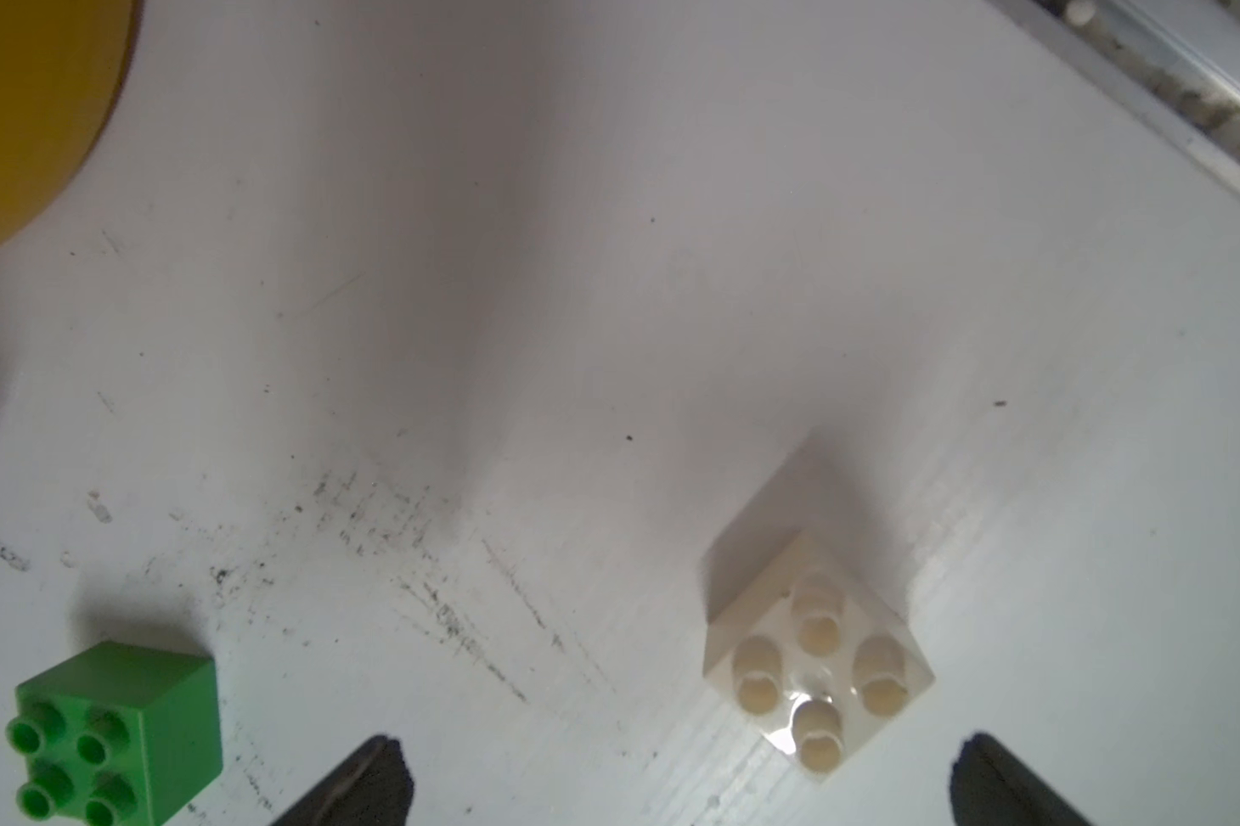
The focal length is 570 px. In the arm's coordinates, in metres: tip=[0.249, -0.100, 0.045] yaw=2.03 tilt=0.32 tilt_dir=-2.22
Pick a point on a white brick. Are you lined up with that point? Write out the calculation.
White brick: at (818, 670)
Spot straight below the gripper: (707, 646)
Offset right in the image ≈ 0.023 m
Offset up in the image ≈ 0.008 m, ignoring height (the point only appears below the landing spot because of the viewpoint)
Image right, in the arm's axes = (cos(yaw), sin(yaw)) = (cos(2.03), sin(2.03)) = (-0.443, 0.896)
Image up, in the arm's axes = (-sin(yaw), cos(yaw)) = (-0.896, -0.443)
Move = offset right × image right + offset up × image up = 0.023 × (-0.443, 0.896) + 0.008 × (-0.896, -0.443) = (-0.017, 0.017) m
Target = tip + move = (0.249, -0.100) + (-0.017, 0.017) = (0.232, -0.083) m
Length of the move = √((-0.017)² + 0.017²) = 0.024 m
Lined up (within 0.02 m)? 0.024 ≥ 0.02, so no
